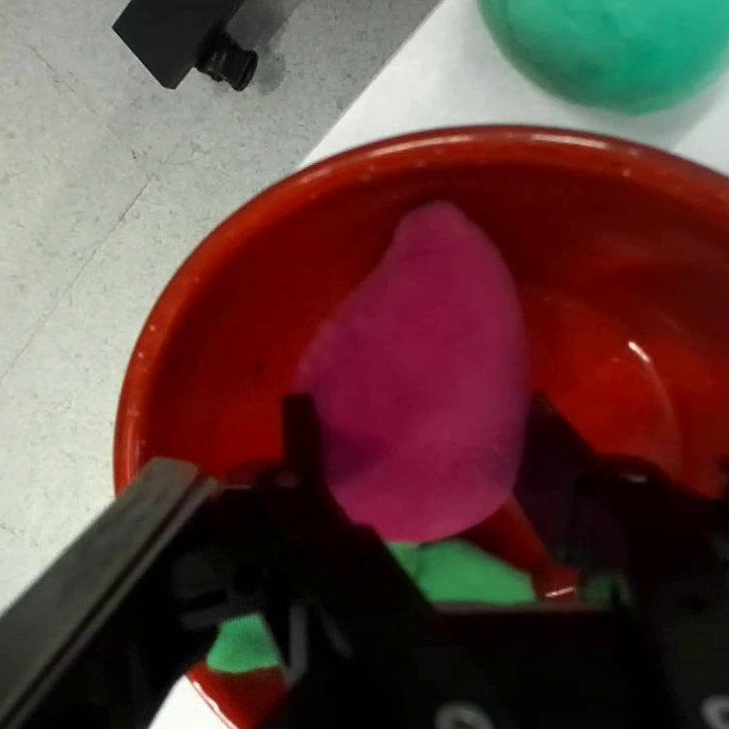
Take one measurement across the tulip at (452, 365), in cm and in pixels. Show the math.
Real size ≈ 4.5 cm
Opposite edges: (316, 414), (526, 339)
Size in the image = √((526 - 316)² + (414 - 339)²) = 223 px
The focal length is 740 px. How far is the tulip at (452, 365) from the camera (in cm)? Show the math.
Distance from the camera = focal length · real size / size in the image = 740 · 4.5 / 223 = 14.9 cm
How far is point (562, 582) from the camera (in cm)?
19.2
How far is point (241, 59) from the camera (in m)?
0.634
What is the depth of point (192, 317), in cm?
17.2
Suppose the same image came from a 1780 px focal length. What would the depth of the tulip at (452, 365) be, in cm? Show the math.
Distance from the camera = focal length · real size / size in the image = 1780 · 4.5 / 223 = 35.9 cm
